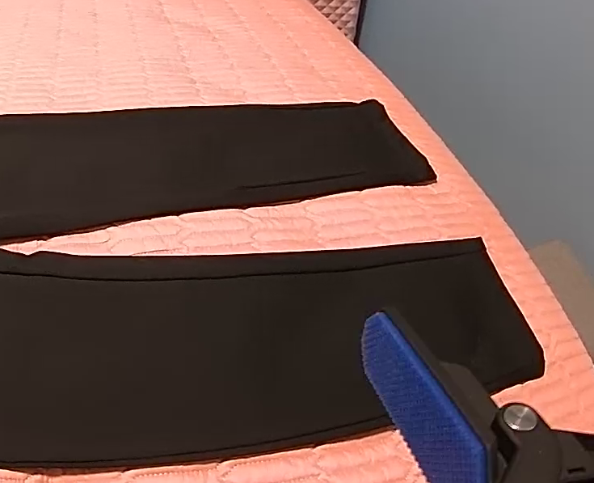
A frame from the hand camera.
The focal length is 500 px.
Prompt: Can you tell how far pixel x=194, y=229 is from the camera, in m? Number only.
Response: 0.50

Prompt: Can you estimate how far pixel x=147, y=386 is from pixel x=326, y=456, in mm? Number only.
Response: 154

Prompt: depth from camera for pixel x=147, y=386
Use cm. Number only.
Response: 36

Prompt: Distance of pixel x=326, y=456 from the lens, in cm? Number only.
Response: 38

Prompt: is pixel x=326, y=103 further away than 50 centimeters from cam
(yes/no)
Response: yes

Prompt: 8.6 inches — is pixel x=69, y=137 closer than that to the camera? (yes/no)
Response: no

